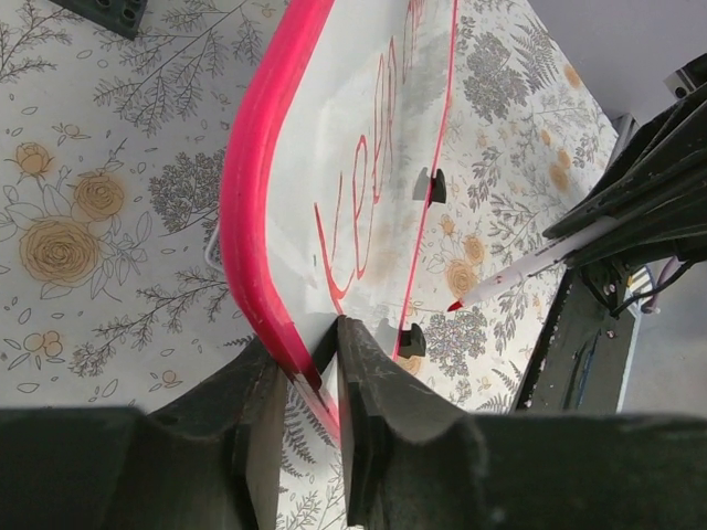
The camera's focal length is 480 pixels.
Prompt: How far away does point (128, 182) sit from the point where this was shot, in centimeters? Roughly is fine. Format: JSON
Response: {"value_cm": 29}

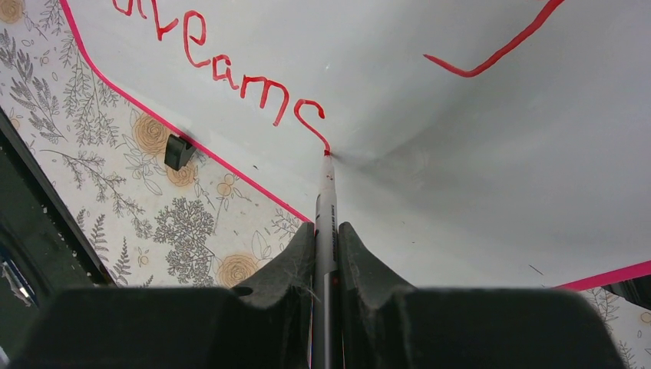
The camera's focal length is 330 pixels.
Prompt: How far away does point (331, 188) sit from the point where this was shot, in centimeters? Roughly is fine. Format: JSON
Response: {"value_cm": 16}

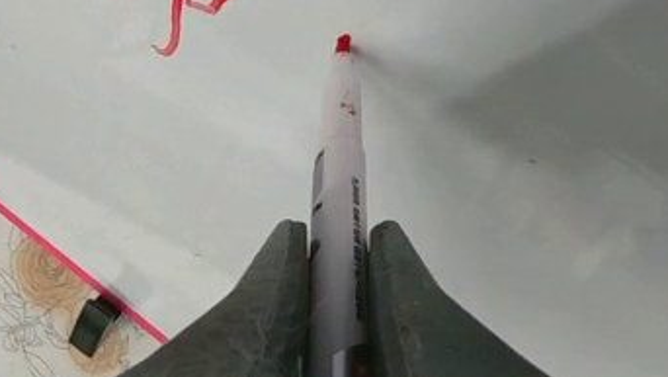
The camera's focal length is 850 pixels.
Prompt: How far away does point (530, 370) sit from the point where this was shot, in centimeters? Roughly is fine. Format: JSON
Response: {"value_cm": 9}

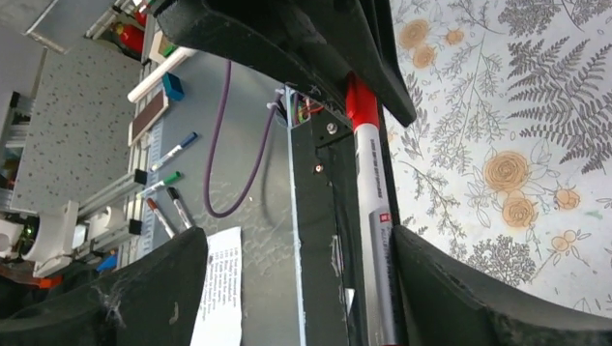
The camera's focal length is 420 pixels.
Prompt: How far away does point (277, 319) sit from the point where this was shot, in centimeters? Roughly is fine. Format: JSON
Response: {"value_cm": 51}

